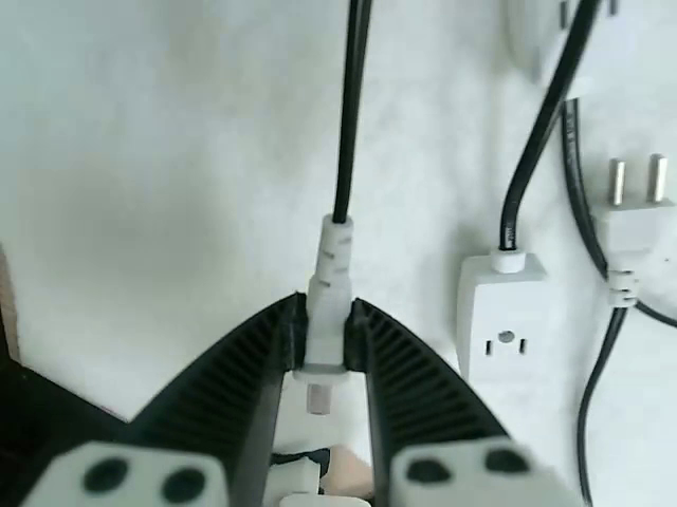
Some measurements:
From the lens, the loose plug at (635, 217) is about 16.0 centimeters away.
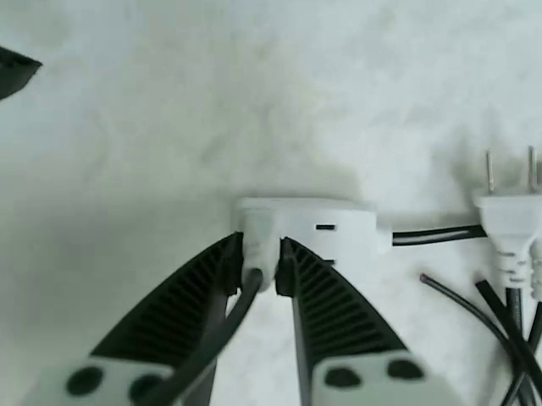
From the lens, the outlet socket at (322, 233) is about 14.2 centimeters away.
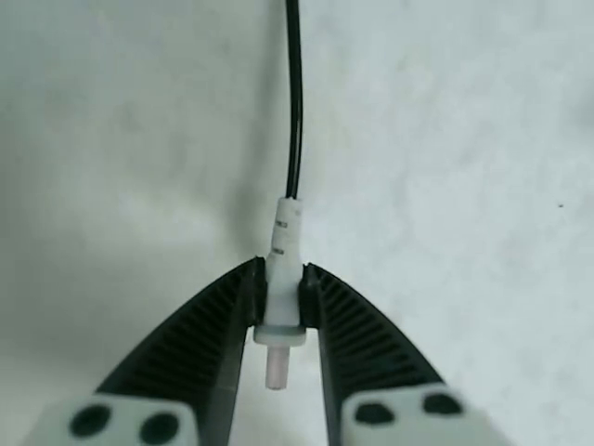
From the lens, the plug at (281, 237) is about 12.1 centimeters away.
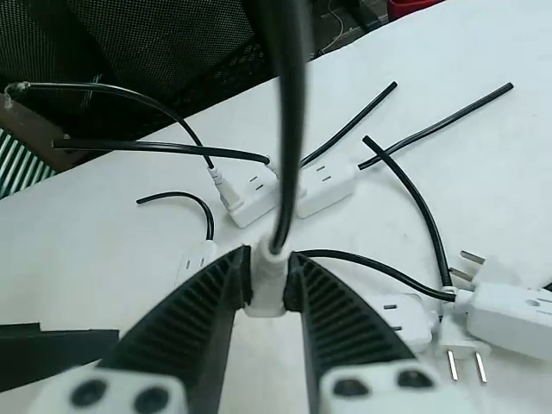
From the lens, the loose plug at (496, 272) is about 21.6 centimeters away.
